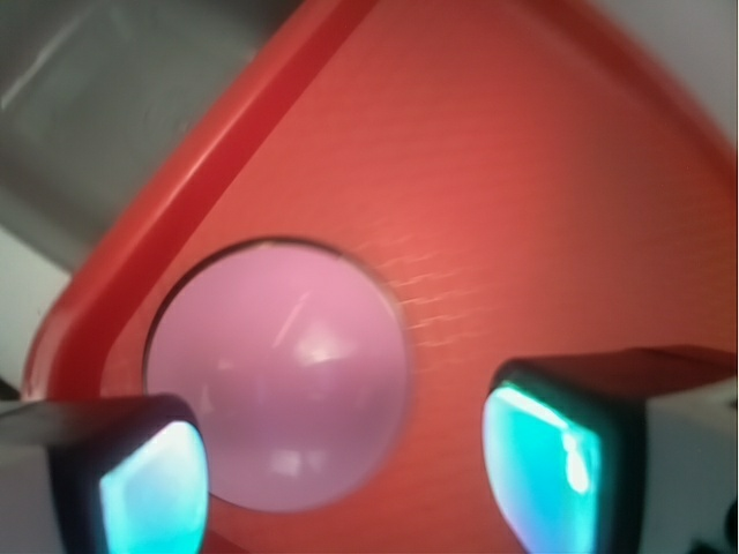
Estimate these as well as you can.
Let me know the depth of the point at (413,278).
Roughly 14.3 centimeters from the viewpoint.
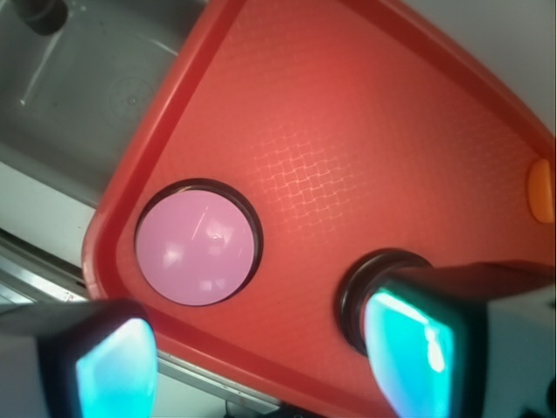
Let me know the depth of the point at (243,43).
Roughly 20.1 centimeters from the viewpoint.
